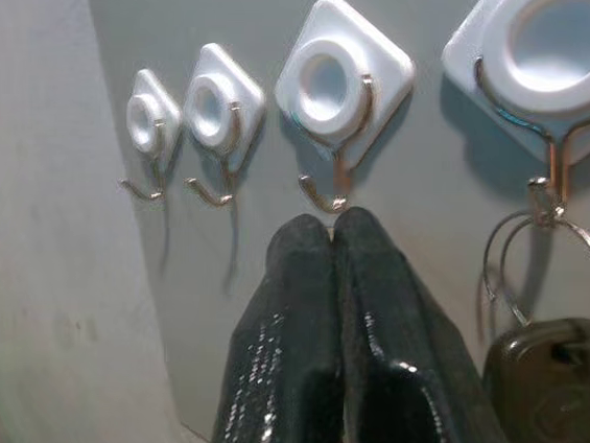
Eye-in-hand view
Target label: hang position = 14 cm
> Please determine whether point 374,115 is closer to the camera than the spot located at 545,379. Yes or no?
no
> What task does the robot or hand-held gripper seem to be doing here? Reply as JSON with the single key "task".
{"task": "hanging up or taking down items on wall hooks"}
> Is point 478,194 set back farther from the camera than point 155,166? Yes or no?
no
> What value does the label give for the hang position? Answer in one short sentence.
The label gives a hang position of 14 cm.
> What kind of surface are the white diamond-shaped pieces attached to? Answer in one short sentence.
They are attached to a flat, plain greyish surface.
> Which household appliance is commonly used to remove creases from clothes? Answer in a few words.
A clothes iron.
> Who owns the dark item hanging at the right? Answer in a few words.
Can't tell from the photo.
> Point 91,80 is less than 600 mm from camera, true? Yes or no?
yes
